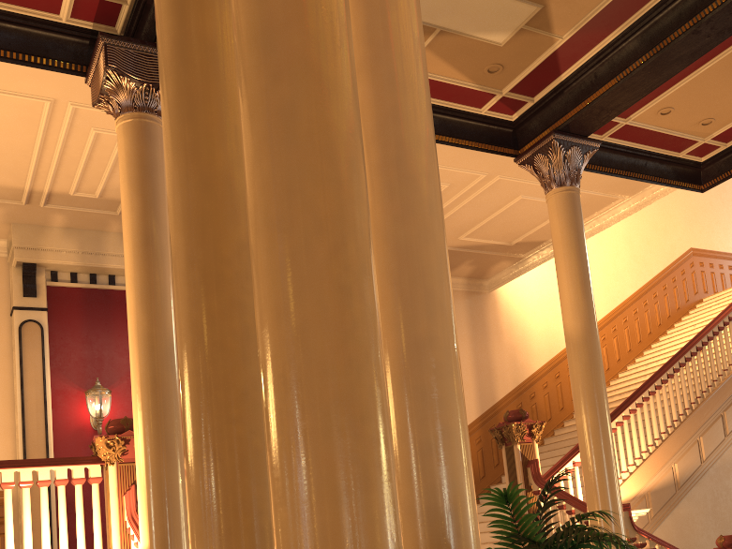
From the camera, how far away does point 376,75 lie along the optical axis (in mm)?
3709

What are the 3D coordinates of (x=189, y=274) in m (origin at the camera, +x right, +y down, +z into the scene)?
(-0.63, 0.01, 3.04)

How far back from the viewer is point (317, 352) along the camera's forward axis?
2.16 meters

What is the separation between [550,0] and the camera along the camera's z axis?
23.3 ft

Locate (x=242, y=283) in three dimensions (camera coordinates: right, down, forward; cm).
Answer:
(-44, 4, 303)

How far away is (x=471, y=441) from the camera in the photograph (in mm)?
13165

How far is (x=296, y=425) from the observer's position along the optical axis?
2.11 meters

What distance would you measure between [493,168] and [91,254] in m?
5.12

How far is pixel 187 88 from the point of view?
3.25 m

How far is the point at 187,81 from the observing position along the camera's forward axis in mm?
3260

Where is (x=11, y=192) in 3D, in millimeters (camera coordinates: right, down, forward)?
(-3913, -844, 9800)

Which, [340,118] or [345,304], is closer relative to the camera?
[345,304]

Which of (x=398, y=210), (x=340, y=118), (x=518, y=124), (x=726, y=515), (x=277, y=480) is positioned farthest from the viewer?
(x=726, y=515)

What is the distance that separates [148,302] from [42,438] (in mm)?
4817

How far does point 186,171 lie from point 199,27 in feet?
1.85

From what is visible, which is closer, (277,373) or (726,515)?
(277,373)

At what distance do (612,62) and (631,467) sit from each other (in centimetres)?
473

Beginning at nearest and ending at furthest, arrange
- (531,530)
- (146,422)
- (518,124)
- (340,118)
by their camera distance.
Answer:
(340,118), (531,530), (146,422), (518,124)

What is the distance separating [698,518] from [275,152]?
372 inches

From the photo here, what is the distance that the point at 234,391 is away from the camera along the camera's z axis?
2879mm

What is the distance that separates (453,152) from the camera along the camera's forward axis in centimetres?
974

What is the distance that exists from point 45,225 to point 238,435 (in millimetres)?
8651

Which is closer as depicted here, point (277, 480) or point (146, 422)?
point (277, 480)
